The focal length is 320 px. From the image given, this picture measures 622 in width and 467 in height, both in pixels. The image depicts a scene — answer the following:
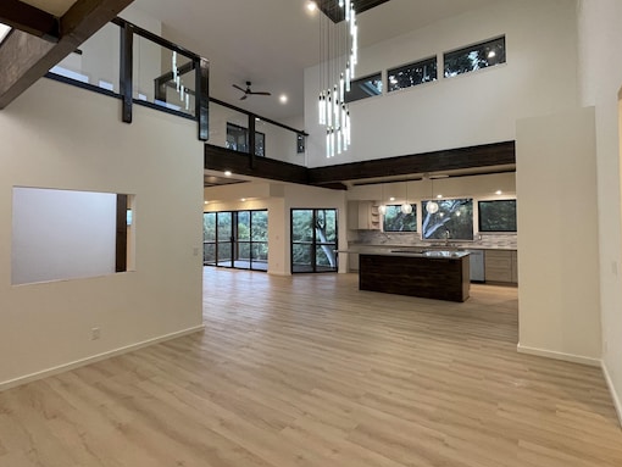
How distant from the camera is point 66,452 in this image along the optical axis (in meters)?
2.46

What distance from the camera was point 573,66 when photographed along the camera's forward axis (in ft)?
16.9

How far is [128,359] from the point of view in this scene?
4.08 meters

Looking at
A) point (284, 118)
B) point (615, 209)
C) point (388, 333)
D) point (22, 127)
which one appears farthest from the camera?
point (284, 118)

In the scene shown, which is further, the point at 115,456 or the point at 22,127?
the point at 22,127

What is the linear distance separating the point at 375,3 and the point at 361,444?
699 centimetres

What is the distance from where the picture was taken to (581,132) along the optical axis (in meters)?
3.11

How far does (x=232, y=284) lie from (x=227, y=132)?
3.98 metres

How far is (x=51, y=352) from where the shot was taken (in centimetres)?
373

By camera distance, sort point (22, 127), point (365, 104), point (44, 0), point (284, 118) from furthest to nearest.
1. point (284, 118)
2. point (365, 104)
3. point (22, 127)
4. point (44, 0)

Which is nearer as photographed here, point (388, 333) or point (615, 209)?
point (615, 209)

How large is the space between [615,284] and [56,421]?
4592mm

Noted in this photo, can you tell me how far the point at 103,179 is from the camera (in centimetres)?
403

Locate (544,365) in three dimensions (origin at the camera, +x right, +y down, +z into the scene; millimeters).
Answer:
(2522, 1411, 3334)

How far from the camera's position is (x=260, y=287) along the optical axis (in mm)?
8439

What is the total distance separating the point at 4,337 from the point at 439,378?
4.20 meters

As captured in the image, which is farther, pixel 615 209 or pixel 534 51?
pixel 534 51

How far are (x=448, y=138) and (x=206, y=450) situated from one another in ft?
21.3

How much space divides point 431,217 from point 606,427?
7638 millimetres

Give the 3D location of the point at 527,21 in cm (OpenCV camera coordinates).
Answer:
(408, -399, 549)

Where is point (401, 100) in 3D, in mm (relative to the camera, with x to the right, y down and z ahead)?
(2125, -3073, 7123)

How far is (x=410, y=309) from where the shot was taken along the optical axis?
5.83m

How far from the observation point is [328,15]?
622 cm
